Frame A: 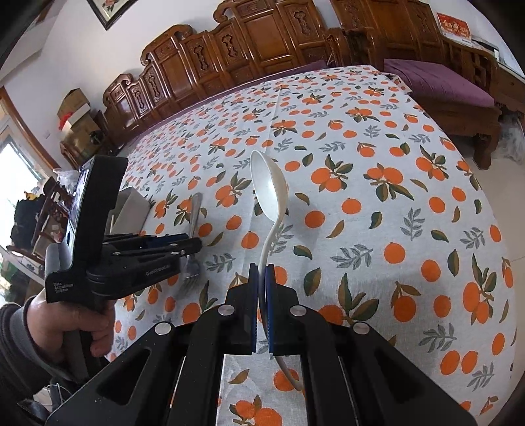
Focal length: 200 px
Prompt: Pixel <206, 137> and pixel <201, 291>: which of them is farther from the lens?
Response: pixel <206, 137>

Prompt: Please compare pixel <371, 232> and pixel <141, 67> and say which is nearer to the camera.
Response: Pixel <371, 232>, it seems.

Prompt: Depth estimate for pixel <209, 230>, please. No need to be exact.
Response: Maybe 252 mm.

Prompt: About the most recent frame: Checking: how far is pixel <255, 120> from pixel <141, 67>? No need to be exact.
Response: Somewhere around 1601 mm.

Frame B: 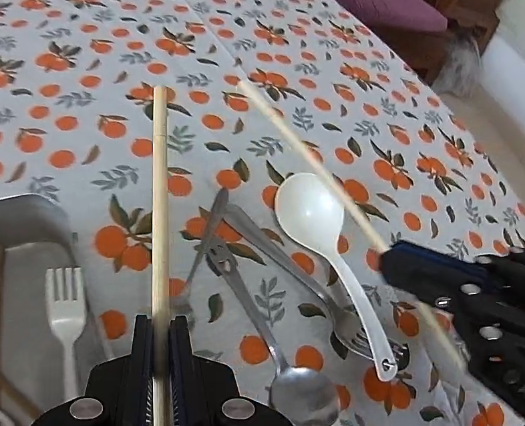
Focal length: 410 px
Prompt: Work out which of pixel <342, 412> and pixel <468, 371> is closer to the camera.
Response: Pixel <468, 371> is closest.

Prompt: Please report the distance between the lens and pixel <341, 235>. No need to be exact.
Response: It's about 345 mm away.

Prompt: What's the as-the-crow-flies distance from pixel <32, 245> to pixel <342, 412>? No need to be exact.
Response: They're about 248 mm apart.

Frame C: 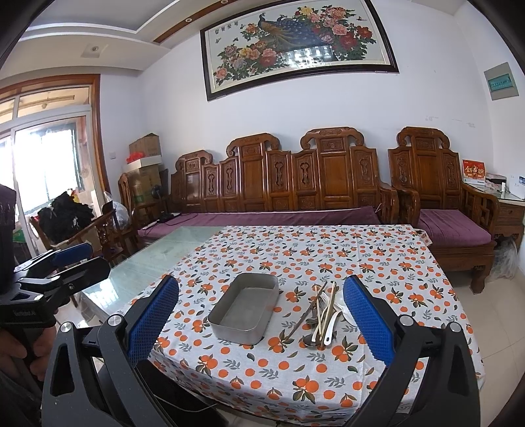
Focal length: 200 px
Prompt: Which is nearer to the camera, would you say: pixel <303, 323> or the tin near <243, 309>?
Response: That would be pixel <303, 323>.

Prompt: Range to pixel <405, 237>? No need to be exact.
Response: Roughly 694 mm.

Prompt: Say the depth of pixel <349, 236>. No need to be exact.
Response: Somewhere near 806 mm.

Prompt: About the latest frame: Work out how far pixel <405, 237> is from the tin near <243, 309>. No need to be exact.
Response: It comes to 702 mm.

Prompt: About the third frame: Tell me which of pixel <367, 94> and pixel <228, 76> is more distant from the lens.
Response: Pixel <228, 76> is further.

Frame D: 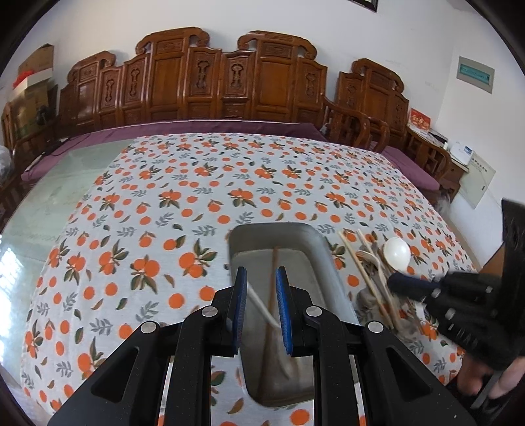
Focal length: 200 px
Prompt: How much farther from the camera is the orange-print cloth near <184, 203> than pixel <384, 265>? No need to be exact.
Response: Looks like 51 mm.

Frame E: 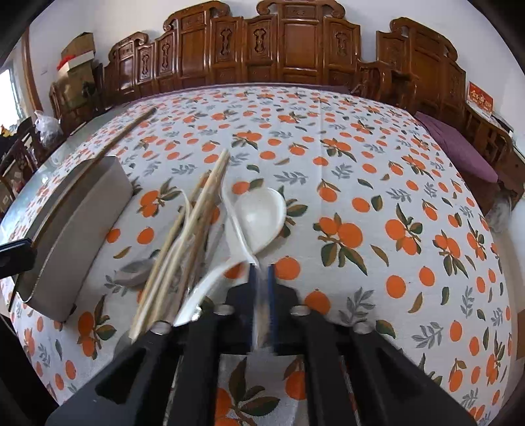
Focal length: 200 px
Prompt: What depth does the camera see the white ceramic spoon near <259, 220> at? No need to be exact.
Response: Close to 176 mm.

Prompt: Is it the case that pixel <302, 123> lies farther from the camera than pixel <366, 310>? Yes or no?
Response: yes

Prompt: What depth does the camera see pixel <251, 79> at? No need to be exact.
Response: 1013 mm, roughly.

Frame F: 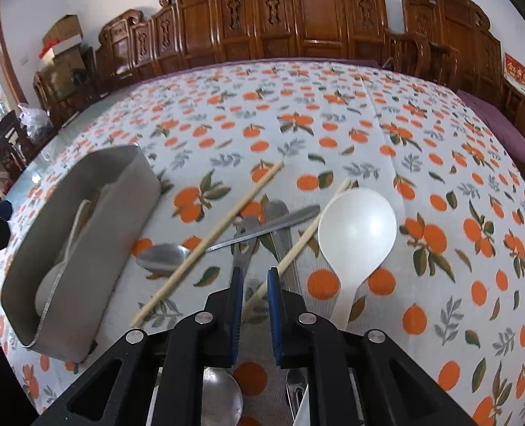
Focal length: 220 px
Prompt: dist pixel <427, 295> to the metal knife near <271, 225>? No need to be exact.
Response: ~131 mm

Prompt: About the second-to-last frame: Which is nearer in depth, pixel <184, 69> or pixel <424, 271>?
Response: Pixel <424, 271> is the nearer one.

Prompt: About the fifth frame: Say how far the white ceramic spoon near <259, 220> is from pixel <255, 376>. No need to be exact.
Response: ~126 mm

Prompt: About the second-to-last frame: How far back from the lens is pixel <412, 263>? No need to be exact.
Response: Maybe 147 mm.

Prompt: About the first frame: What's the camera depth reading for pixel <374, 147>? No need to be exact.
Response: The depth is 228 mm.

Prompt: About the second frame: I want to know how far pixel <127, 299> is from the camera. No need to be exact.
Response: Roughly 259 mm from the viewpoint.

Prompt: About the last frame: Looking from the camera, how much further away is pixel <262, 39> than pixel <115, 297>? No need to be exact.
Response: About 801 mm.

